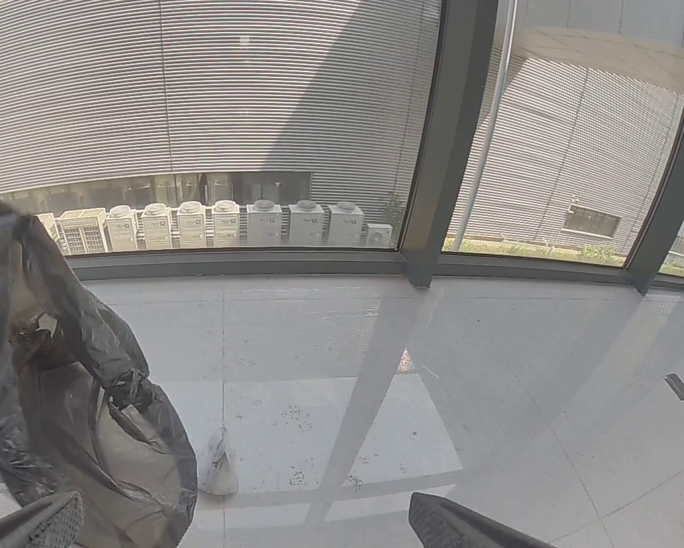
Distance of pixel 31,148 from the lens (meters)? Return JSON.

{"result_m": 0.736}

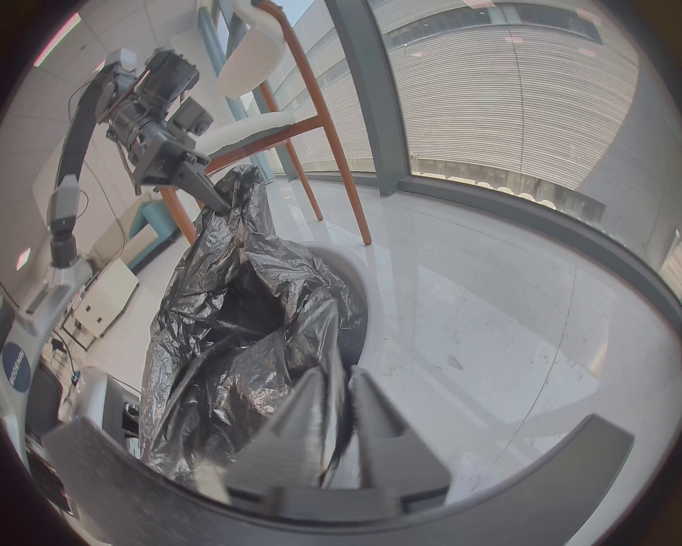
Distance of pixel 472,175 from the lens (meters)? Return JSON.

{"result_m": 0.533}

